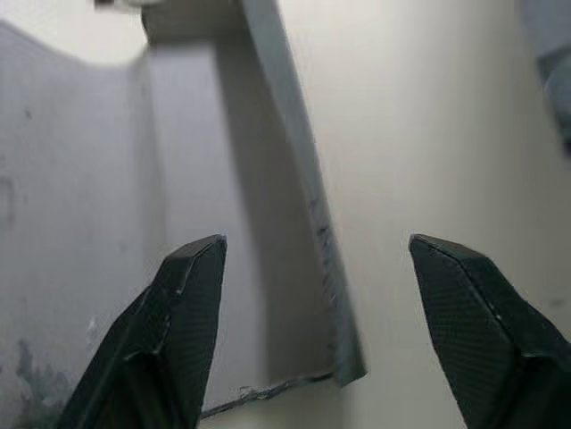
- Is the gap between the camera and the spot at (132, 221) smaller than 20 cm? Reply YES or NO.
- YES
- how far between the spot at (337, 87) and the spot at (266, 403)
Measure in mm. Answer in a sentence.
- Measured in 3D, the distance from the spot at (337, 87) to the spot at (266, 403) is 131 mm.
